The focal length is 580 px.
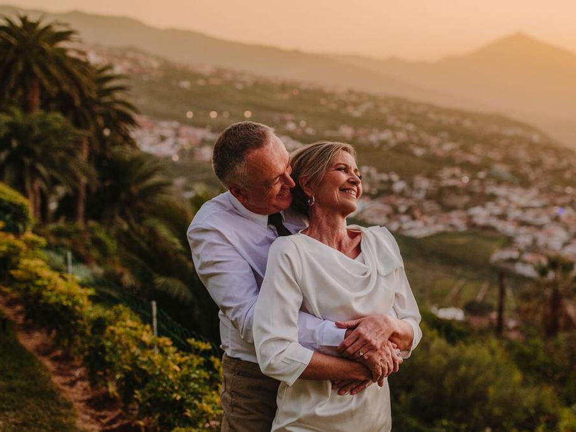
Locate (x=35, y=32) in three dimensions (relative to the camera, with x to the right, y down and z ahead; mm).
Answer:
(-8598, -6241, 20043)

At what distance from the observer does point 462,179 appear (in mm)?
74642

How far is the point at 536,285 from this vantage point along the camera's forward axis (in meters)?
24.9

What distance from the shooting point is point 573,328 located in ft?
77.8

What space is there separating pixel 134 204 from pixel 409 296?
2400cm

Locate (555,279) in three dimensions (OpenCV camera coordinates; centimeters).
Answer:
(1119, 265, 2388)

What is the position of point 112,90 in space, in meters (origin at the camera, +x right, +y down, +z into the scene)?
(-7.29, -5.21, 24.32)

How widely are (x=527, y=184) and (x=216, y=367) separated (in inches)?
3243

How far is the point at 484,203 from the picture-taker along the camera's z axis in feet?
230

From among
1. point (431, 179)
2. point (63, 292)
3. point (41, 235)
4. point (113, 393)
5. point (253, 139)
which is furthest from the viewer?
point (431, 179)

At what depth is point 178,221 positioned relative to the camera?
6168 millimetres

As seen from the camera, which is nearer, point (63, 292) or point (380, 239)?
point (380, 239)

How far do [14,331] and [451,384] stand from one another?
4.73 metres

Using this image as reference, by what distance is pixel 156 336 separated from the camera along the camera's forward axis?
4.06m

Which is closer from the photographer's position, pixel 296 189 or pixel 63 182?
pixel 296 189

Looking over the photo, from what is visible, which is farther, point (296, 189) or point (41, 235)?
point (41, 235)

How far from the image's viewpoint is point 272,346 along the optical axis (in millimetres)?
1480

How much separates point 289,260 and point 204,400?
213 centimetres

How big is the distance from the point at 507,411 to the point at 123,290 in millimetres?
4428

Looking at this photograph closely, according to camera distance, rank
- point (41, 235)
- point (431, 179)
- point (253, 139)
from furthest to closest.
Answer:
1. point (431, 179)
2. point (41, 235)
3. point (253, 139)

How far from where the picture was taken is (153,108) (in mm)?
74823

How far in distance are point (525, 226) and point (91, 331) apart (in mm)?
65317

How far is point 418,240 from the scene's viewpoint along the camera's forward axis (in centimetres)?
5681
